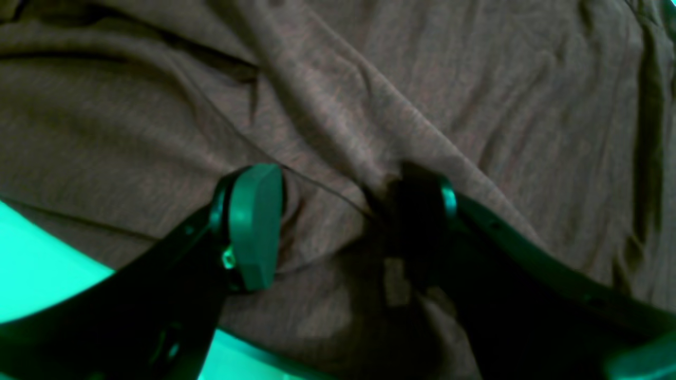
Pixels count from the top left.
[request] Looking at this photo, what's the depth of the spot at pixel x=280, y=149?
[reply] Approximately 116 millimeters.
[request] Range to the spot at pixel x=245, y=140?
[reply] About 115 millimeters.
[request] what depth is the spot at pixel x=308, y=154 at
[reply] Close to 117 millimeters.
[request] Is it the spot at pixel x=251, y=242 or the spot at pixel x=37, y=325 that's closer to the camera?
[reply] The spot at pixel x=37, y=325, by the look of it.
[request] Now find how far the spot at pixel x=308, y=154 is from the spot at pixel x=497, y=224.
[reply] Somewhere around 72 millimeters.
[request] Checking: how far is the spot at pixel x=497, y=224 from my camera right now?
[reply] Looks like 73 millimeters.
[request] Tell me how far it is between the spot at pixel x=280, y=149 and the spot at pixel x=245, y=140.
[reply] I'd say 14 millimeters.
